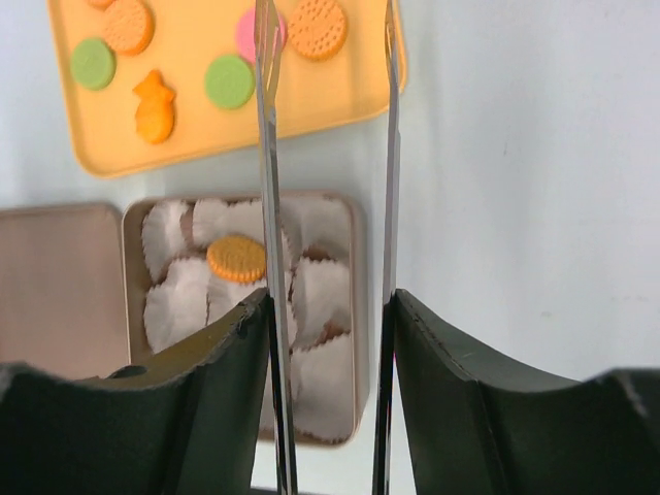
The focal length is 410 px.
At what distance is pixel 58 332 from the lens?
1.313ft

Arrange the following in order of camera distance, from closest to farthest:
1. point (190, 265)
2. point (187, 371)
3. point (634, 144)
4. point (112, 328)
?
1. point (187, 371)
2. point (634, 144)
3. point (190, 265)
4. point (112, 328)

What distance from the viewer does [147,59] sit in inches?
14.00

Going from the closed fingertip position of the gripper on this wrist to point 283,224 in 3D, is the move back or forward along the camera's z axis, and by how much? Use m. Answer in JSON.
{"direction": "forward", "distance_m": 0.164}

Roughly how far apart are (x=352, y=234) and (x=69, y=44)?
32.9 cm

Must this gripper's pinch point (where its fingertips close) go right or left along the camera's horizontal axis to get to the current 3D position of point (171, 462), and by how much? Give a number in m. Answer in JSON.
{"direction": "left", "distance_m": 0.025}

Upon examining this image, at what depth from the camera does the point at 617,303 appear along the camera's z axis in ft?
0.94

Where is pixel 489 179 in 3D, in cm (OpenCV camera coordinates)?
(11.6, -5.3, 30.1)

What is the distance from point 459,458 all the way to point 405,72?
0.953ft

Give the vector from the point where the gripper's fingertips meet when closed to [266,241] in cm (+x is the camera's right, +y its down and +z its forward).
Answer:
(-5.3, -2.3, 17.6)

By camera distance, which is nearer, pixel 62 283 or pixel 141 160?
pixel 141 160

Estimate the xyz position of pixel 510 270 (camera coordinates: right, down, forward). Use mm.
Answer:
(133, 16, 302)

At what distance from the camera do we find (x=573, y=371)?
0.30 metres

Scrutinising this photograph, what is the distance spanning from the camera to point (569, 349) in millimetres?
297

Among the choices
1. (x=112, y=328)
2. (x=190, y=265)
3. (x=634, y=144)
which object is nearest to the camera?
(x=634, y=144)

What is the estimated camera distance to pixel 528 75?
290 millimetres

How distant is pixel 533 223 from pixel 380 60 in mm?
170

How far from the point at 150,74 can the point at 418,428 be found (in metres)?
0.36

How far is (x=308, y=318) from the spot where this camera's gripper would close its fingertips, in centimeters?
17.0

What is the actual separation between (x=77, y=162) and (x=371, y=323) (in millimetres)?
303

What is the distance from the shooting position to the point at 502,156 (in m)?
0.30

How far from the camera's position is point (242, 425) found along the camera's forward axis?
0.329 feet

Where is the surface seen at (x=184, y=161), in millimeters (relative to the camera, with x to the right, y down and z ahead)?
(-133, -79, 356)

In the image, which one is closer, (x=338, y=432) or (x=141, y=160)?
(x=338, y=432)

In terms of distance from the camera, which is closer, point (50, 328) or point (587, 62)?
point (587, 62)

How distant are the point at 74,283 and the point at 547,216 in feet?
1.40

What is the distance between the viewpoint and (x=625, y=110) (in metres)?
0.28
